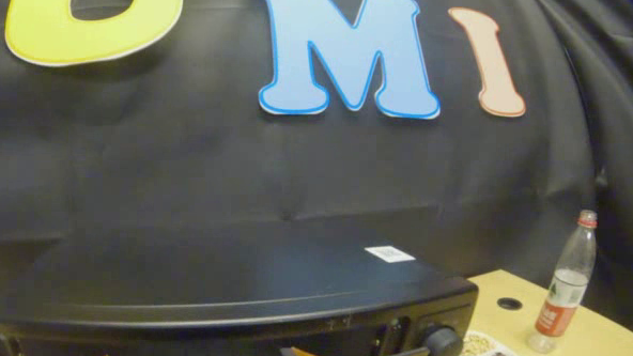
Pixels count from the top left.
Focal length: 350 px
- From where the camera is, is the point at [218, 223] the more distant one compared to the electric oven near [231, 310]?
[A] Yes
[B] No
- [A] Yes
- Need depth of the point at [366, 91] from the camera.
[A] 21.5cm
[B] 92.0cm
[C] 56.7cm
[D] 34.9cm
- [C] 56.7cm
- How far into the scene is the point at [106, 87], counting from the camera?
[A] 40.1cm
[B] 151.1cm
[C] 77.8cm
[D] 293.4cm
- [A] 40.1cm
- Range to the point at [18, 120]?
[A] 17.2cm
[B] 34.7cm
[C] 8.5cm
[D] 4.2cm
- [B] 34.7cm
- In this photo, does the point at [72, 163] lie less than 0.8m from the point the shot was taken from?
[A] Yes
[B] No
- [A] Yes
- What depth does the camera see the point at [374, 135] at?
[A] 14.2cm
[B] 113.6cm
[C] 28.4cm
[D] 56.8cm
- [D] 56.8cm
